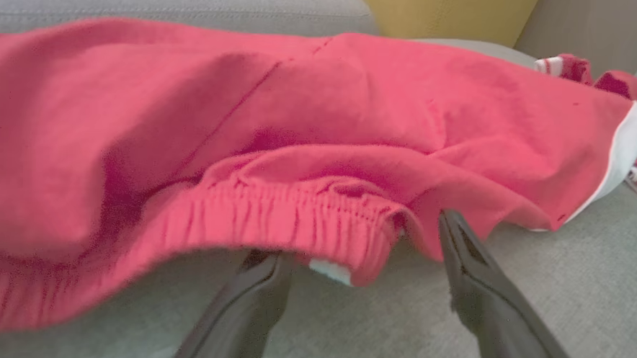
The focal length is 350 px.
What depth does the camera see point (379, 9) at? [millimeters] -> About 618 mm
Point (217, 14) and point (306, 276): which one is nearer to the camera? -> Point (306, 276)
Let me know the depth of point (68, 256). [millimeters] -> About 103 mm
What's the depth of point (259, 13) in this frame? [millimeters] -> About 489 mm
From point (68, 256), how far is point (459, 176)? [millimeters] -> About 123 mm
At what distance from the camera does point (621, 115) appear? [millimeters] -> About 167 mm
